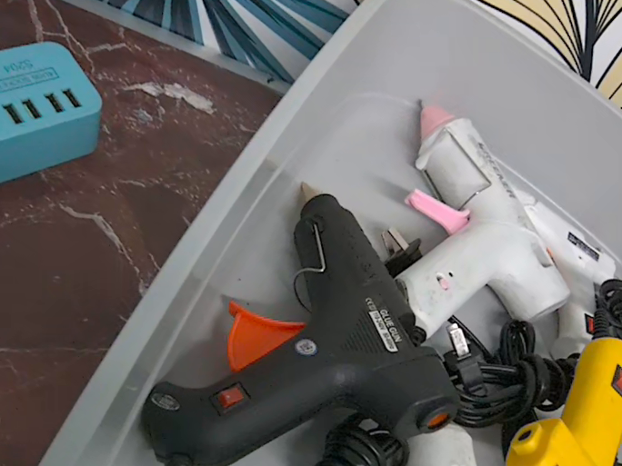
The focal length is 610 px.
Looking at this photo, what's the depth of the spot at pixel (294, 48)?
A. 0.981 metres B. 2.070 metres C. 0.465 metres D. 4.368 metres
C. 0.465 metres
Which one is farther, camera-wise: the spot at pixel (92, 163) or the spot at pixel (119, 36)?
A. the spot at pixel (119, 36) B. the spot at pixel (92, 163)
A. the spot at pixel (119, 36)
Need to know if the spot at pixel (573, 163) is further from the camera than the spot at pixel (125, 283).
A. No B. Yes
B. Yes
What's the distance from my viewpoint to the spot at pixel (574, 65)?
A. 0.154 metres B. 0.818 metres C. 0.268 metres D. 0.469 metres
D. 0.469 metres
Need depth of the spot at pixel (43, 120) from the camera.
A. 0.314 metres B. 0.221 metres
A. 0.314 metres
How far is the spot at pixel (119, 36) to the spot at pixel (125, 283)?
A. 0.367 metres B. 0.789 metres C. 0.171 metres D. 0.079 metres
C. 0.171 metres
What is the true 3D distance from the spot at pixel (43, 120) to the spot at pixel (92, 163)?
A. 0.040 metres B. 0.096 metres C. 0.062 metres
A. 0.040 metres
